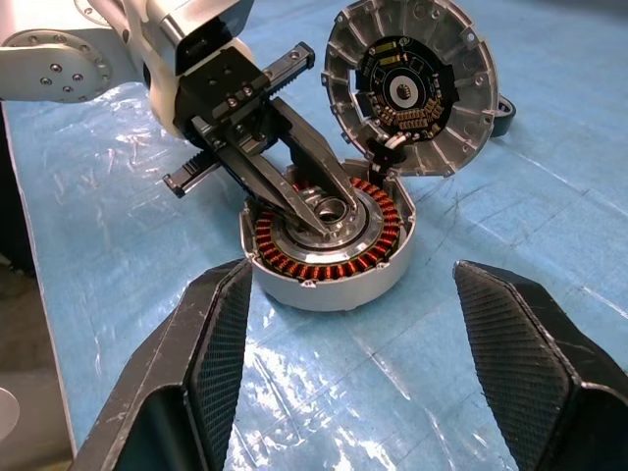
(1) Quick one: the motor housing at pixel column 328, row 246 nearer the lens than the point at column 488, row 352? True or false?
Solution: False
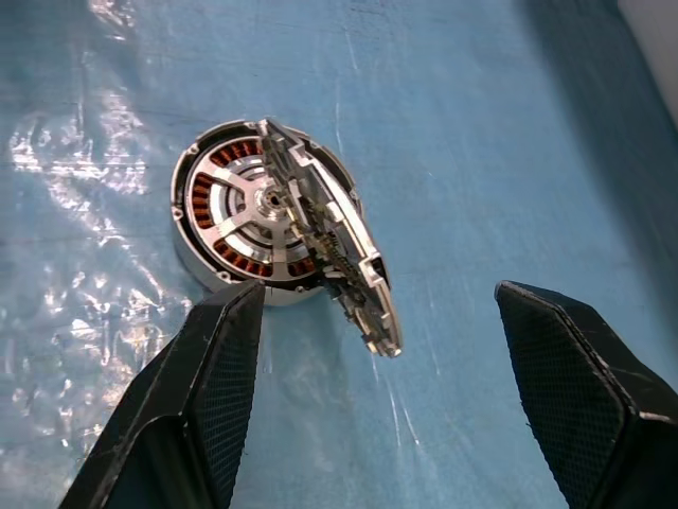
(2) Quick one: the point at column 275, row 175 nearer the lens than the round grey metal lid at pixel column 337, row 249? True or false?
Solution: False
